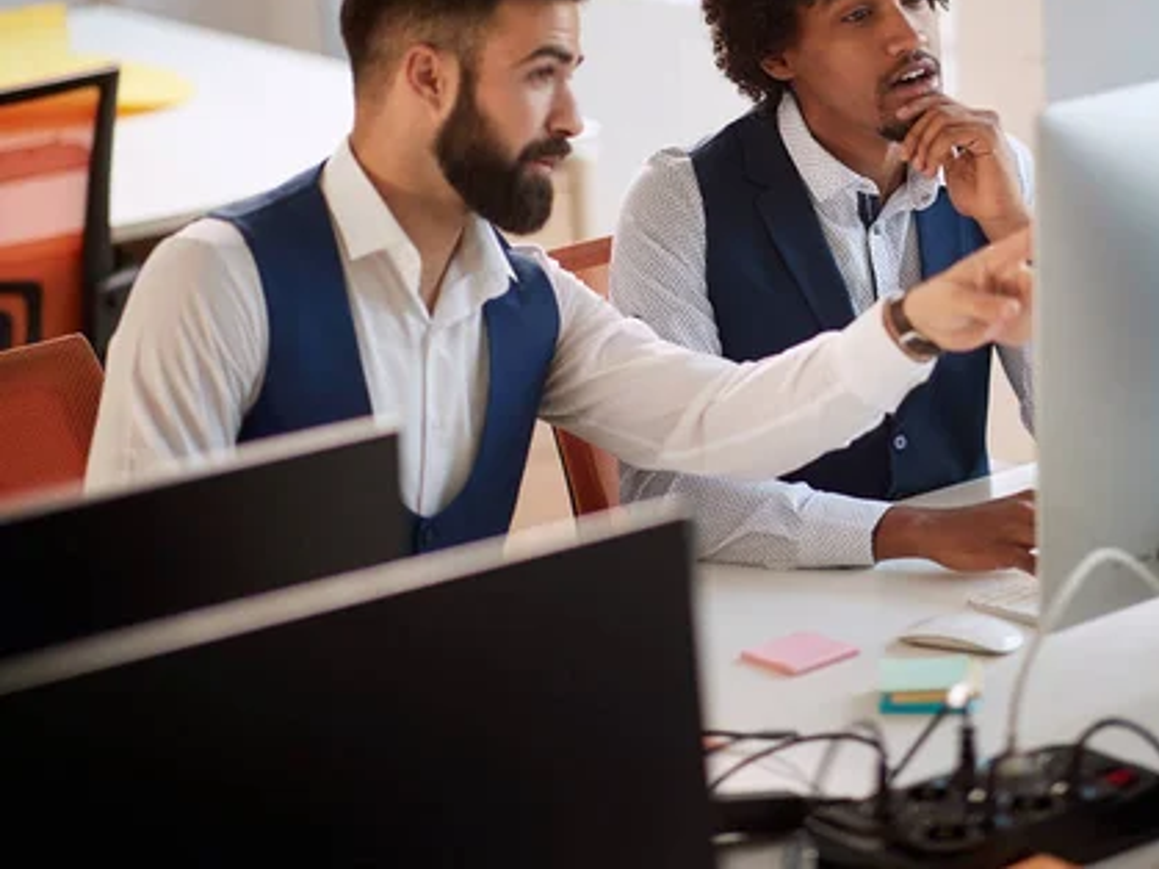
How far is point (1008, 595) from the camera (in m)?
3.567
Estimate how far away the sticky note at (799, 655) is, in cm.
345.1
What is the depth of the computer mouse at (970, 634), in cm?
345.9
